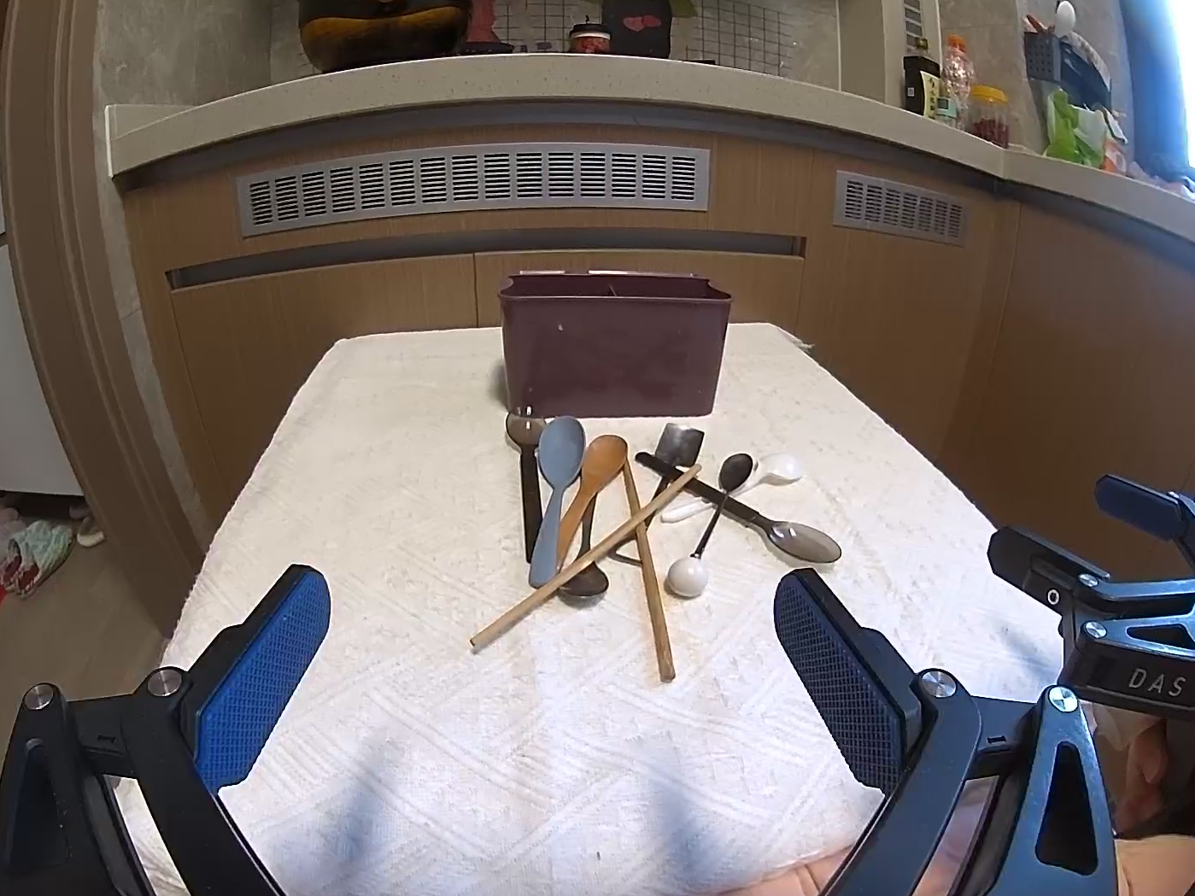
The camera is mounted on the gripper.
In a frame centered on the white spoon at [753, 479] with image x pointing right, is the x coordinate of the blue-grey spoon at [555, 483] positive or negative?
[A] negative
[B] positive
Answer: A
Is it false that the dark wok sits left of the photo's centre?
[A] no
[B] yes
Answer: A
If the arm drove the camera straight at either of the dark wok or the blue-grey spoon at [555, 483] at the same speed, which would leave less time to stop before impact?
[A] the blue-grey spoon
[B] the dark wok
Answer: A
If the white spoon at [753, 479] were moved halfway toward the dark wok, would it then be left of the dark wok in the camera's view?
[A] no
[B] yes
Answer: A
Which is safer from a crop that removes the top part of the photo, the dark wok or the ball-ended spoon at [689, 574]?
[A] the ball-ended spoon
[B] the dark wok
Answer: A
